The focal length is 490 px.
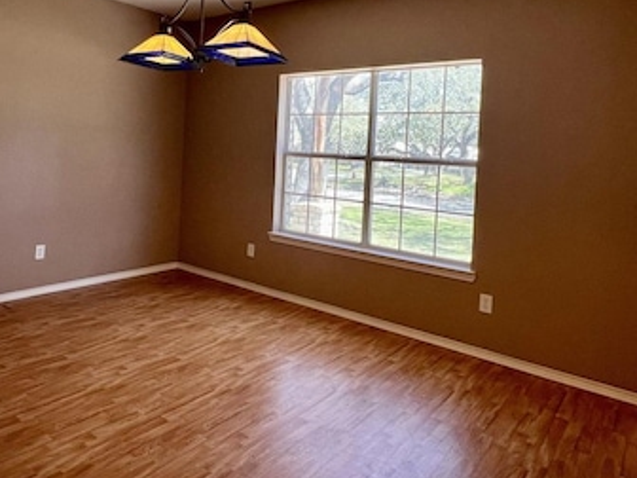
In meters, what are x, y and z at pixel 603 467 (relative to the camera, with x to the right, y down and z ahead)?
(1.24, 0.97, 2.50)

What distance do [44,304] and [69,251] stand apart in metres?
0.59

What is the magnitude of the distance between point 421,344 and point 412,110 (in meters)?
1.75

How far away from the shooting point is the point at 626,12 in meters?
2.85

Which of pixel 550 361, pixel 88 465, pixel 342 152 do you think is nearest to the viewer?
pixel 88 465

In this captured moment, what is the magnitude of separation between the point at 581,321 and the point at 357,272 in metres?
1.58

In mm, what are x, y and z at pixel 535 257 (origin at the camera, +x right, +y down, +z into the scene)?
(1374, 79, 3359)

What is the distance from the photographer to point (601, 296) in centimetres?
317

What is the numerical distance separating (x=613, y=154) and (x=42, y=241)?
438cm

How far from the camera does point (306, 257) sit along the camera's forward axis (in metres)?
4.46

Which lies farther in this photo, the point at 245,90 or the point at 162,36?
the point at 245,90

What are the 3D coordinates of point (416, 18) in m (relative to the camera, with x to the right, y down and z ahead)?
(0.74, -1.70, 3.59)

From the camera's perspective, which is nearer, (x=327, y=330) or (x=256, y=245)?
(x=327, y=330)

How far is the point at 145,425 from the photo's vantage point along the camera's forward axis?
2.49m

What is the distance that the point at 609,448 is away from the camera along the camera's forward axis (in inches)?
105

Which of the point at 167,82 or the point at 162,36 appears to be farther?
the point at 167,82

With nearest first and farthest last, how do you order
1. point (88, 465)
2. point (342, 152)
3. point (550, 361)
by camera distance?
point (88, 465)
point (550, 361)
point (342, 152)

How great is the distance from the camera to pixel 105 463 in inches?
86.0

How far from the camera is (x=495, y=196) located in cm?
345

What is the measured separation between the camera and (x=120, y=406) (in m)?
2.63

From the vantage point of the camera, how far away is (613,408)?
121 inches

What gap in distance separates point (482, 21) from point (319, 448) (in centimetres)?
285

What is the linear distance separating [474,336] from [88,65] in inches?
156
